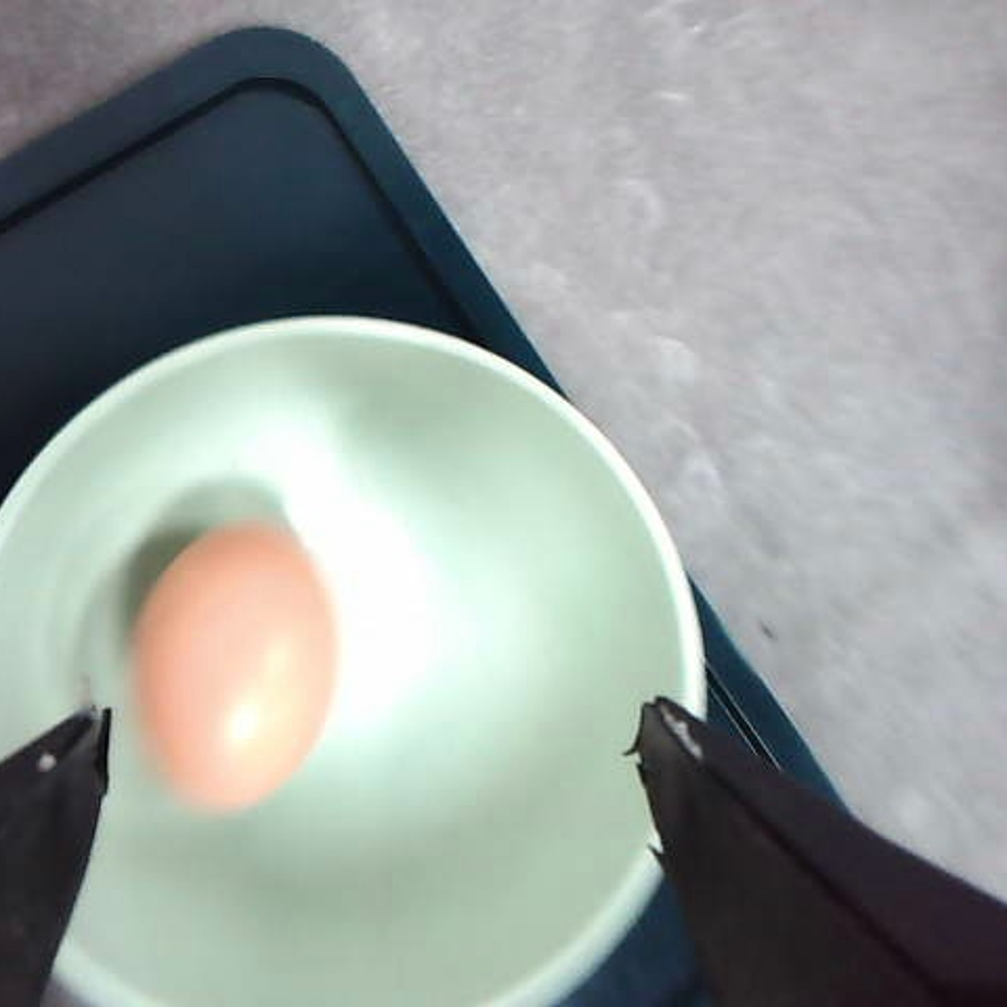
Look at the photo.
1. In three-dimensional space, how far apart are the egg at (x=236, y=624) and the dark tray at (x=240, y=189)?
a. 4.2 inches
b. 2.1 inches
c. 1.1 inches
a
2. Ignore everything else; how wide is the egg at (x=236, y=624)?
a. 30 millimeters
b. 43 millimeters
b
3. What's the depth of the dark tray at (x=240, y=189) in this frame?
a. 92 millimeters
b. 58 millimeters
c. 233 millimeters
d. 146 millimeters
c
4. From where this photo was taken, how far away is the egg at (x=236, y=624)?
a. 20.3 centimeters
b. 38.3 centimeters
a
